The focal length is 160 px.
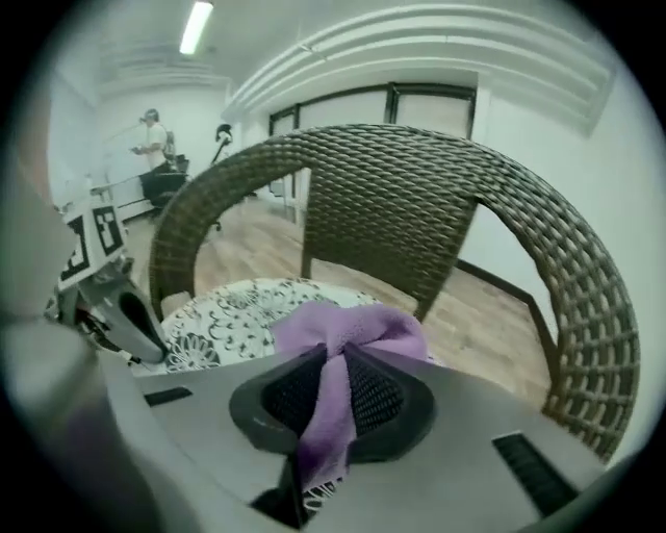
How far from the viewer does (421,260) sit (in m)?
0.211

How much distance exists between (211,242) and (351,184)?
1.612m

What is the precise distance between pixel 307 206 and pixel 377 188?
128mm

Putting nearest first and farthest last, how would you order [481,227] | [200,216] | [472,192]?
[472,192]
[200,216]
[481,227]

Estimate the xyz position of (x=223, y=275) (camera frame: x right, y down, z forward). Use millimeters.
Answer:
(-747, 57, 910)

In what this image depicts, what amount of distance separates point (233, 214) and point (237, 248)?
1.152 metres

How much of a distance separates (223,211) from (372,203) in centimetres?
25.8

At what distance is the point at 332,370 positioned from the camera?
9.8cm

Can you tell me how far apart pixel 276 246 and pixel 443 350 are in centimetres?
135.2

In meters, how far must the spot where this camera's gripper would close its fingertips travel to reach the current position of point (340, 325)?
0.015

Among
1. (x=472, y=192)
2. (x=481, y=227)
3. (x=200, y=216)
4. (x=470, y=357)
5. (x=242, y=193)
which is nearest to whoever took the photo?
(x=472, y=192)

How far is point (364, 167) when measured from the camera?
0.766 feet

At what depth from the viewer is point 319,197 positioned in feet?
0.877

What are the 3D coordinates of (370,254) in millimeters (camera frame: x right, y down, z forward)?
(58, -20, 259)

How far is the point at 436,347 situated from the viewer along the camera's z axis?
628mm

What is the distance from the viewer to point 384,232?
239 mm

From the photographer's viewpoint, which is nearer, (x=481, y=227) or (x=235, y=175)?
(x=235, y=175)

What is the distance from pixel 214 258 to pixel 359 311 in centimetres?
137.2

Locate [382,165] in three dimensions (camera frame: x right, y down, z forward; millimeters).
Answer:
(75, -164, 223)

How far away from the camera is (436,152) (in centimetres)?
17.9

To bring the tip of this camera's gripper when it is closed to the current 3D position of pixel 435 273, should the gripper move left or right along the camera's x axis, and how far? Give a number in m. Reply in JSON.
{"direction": "right", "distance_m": 0.148}

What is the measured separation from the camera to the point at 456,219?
174 millimetres

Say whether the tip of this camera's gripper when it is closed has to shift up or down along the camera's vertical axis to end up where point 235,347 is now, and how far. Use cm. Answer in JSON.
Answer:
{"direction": "down", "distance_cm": 4.8}

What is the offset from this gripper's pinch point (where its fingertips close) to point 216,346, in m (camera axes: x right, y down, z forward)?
(-0.143, 0.047, 0.052)

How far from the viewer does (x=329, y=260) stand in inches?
11.71

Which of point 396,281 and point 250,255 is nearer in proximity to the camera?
point 396,281
